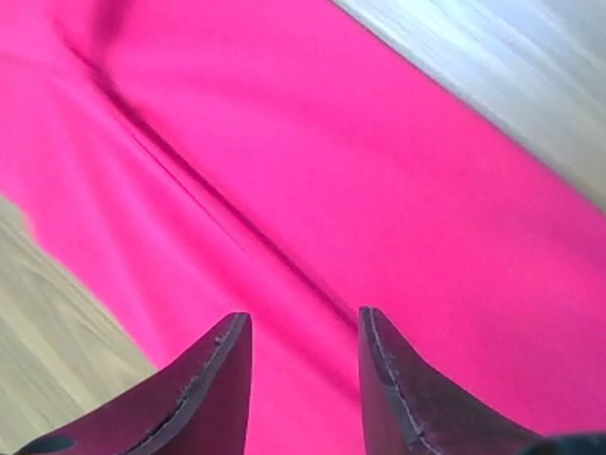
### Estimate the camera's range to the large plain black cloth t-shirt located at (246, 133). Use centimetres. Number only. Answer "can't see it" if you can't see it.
can't see it

### Locate a magenta t-shirt with one point. Answer "can't see it" if you can't see it.
(368, 173)

